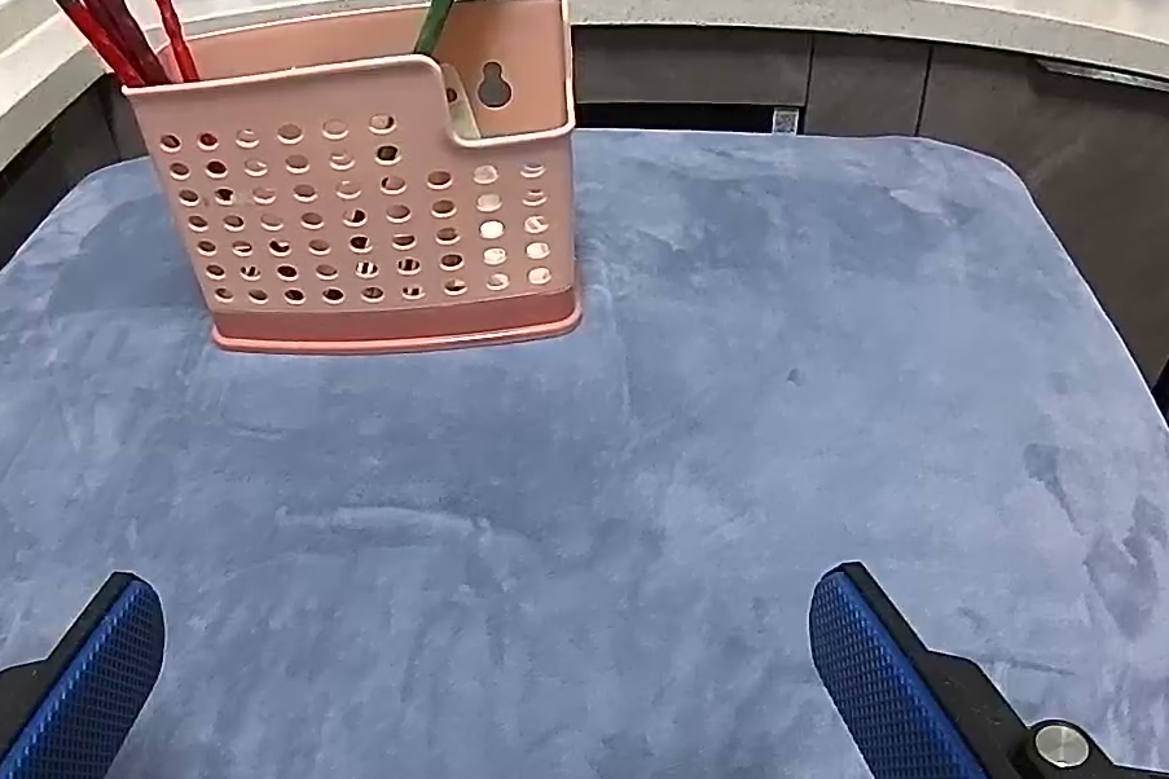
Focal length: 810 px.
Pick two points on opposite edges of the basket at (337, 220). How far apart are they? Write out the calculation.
True size ≈ 15.8 cm
Opposite edges: (342, 14), (374, 351)
Apparent size = √((374 - 342)² + (351 - 14)²) = 339 px
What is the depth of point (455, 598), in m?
0.28
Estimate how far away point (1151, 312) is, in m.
0.78
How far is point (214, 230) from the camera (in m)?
0.34
